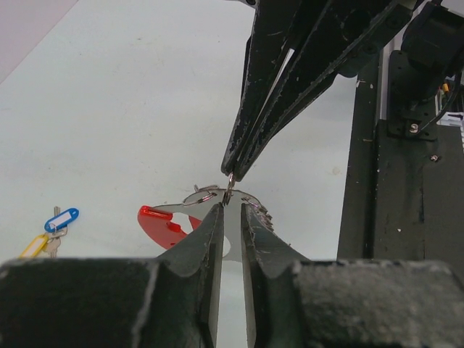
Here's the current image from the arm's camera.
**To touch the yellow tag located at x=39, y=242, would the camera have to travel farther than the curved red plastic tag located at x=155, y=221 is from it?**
yes

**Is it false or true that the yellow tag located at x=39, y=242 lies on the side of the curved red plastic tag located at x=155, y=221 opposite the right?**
true

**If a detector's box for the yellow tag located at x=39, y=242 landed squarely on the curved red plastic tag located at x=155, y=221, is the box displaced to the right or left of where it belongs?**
right

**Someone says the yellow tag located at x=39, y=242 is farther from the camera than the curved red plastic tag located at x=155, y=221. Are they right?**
yes

